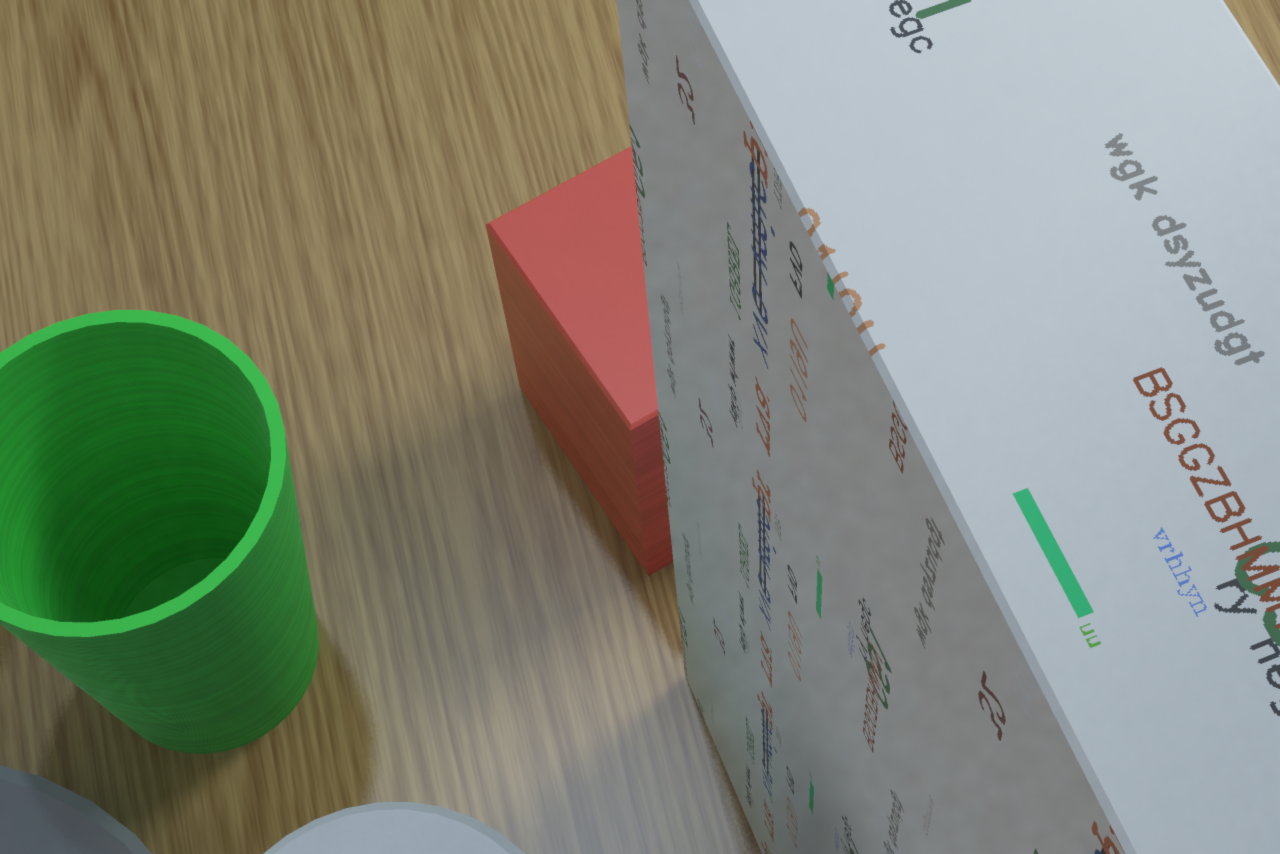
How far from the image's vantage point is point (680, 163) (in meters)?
0.310

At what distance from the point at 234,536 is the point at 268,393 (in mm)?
87

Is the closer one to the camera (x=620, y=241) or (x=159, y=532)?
(x=620, y=241)

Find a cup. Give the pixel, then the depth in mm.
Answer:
(147, 520), 532 mm

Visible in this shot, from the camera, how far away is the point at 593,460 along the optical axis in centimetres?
53.3

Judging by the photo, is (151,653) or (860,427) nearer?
(860,427)

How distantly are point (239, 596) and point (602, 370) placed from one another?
0.299 feet

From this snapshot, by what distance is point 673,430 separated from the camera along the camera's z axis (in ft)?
1.338

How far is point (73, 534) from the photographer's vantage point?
1.691 feet

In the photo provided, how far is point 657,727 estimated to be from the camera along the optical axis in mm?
528

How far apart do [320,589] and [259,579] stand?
89 millimetres

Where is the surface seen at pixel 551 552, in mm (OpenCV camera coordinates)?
(-22, 31, 551)

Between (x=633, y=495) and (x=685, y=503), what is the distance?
0.085 m

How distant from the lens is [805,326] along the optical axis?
270mm

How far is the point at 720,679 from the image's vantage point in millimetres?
471

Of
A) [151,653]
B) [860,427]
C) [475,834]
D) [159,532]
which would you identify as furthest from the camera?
[159,532]

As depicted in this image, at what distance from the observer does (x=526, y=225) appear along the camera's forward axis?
504 mm

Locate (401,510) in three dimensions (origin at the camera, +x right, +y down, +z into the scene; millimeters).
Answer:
(-59, 21, 559)
